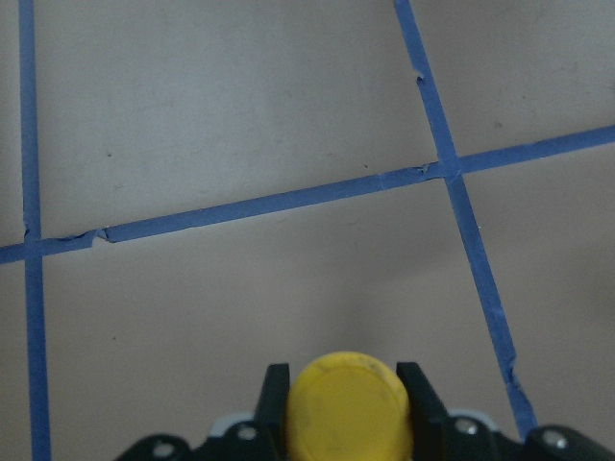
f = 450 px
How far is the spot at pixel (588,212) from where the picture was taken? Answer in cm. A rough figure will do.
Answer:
24 cm
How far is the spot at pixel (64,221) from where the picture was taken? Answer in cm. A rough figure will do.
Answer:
26 cm
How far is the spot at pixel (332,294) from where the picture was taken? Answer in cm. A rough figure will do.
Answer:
24 cm
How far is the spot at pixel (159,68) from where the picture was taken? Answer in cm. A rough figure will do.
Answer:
28 cm
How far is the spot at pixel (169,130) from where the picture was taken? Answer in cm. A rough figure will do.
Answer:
27 cm
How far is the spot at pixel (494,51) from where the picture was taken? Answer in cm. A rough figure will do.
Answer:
27 cm
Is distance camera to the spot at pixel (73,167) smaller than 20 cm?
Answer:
no
